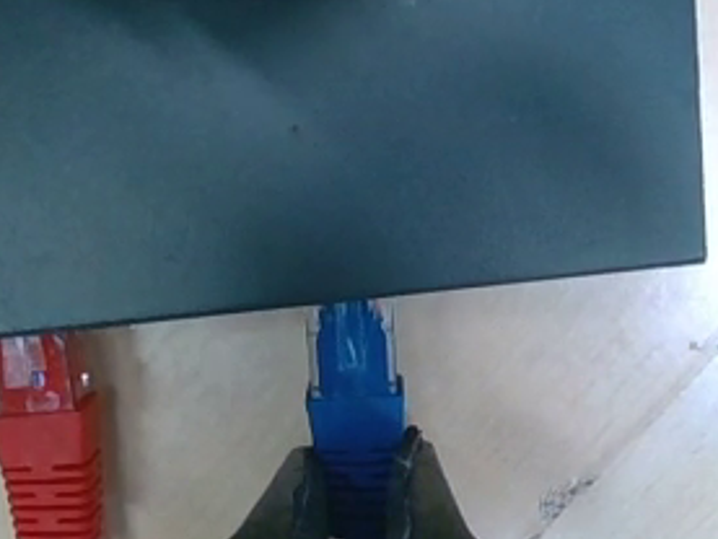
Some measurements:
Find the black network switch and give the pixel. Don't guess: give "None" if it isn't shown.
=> (138, 45)
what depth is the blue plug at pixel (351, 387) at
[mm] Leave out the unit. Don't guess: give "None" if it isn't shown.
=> 139
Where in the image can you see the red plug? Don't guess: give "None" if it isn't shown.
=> (42, 431)
